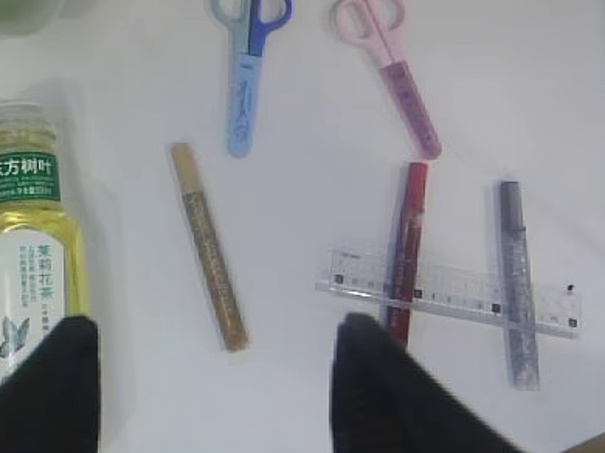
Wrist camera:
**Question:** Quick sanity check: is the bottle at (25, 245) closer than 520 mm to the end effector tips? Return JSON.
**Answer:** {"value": true}

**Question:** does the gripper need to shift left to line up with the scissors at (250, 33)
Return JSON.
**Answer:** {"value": false}

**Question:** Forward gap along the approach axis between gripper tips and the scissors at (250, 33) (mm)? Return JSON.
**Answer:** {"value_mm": 395}

